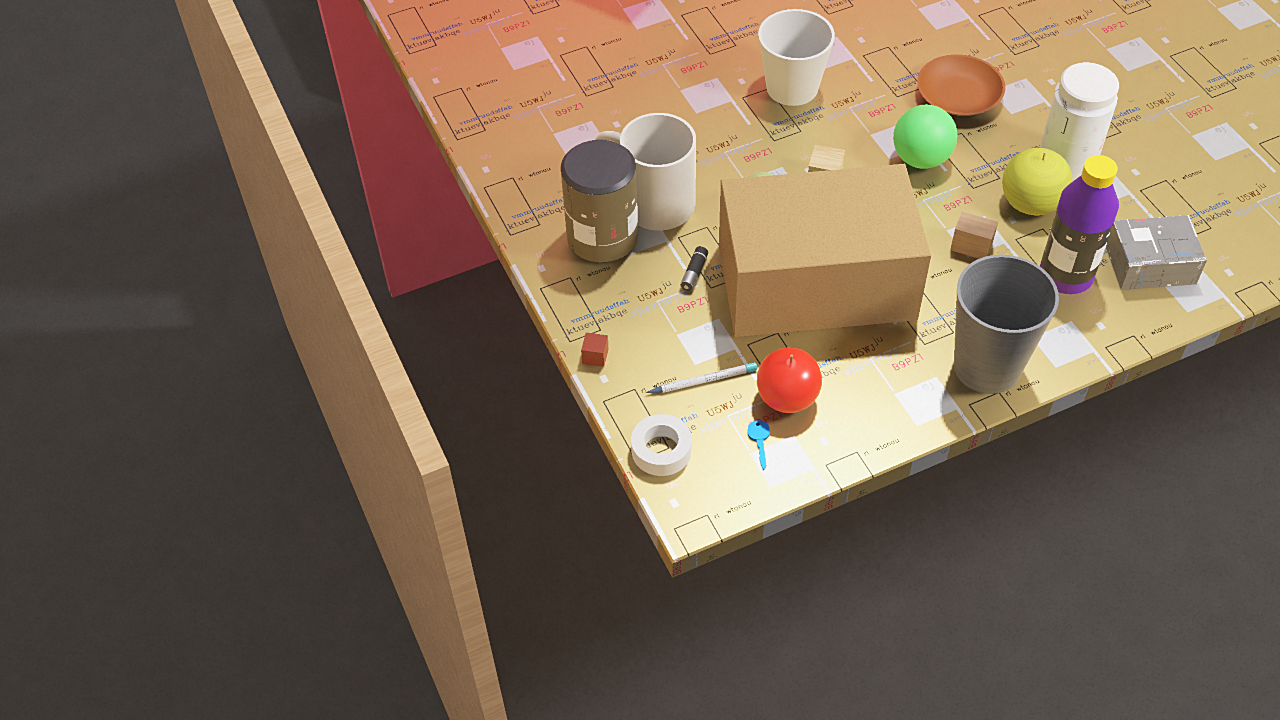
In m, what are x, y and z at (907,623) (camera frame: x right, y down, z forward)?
(0.397, 0.391, 2.212)

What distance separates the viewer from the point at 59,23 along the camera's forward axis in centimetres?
306.0

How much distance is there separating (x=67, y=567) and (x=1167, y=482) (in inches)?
67.63

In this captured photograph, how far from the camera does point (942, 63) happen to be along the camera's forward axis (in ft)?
5.50

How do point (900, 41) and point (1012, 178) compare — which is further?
point (900, 41)

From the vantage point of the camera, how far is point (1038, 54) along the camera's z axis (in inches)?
66.93

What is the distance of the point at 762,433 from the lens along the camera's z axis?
54.88 inches

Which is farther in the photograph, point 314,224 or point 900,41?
point 900,41

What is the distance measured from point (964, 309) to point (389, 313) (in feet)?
4.74

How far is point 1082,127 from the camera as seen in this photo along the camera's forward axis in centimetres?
150.7

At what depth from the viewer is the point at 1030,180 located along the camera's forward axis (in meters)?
1.51

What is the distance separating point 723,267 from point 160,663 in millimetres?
1180

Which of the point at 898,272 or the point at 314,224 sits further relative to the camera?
the point at 898,272

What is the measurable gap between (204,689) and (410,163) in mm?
865

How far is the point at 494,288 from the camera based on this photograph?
8.575ft

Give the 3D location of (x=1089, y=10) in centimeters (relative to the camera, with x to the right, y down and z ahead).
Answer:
(52.5, -40.8, 174.3)

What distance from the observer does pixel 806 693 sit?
2.15m
